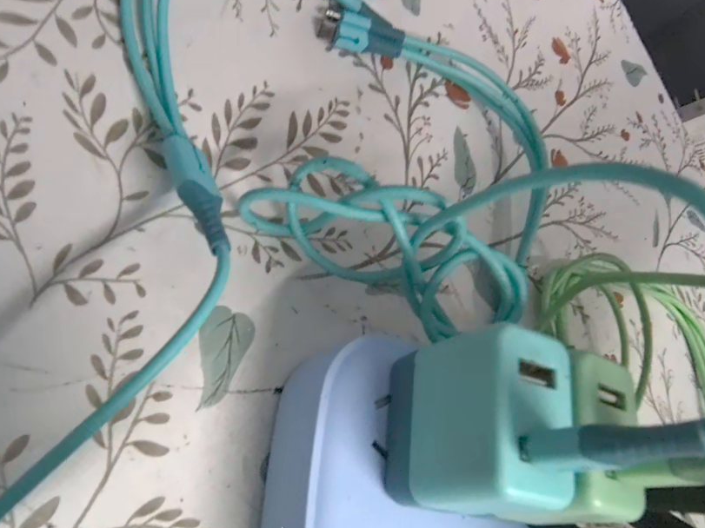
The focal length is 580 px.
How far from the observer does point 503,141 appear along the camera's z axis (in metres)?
0.301

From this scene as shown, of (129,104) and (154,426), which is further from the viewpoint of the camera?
(129,104)

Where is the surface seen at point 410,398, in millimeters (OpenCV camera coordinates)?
(16, 36, 164)

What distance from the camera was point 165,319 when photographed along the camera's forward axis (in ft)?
0.565

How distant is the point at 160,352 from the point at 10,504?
1.91 inches

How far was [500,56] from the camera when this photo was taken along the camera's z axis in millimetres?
319

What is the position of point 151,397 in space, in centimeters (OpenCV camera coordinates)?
(-5.8, 3.6, 16.3)

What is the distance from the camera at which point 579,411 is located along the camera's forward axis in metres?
0.151

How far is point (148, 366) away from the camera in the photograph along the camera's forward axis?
0.498ft

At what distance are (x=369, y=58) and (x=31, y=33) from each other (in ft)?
0.440

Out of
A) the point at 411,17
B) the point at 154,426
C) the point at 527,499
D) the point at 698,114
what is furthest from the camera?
the point at 698,114

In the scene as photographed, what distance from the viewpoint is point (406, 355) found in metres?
0.173

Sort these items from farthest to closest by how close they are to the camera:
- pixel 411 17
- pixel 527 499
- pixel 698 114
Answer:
1. pixel 698 114
2. pixel 411 17
3. pixel 527 499

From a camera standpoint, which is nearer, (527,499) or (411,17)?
(527,499)

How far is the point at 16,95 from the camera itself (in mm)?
167

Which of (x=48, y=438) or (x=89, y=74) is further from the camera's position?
(x=89, y=74)

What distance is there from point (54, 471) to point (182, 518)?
3.7 centimetres

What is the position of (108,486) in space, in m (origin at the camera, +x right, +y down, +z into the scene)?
(-0.065, 0.056, 0.149)

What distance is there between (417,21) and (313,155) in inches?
4.03

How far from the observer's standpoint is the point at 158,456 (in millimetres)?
159

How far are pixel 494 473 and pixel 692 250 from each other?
31.9cm

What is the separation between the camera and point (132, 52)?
7.43 inches

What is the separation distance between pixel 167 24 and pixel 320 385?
0.120m
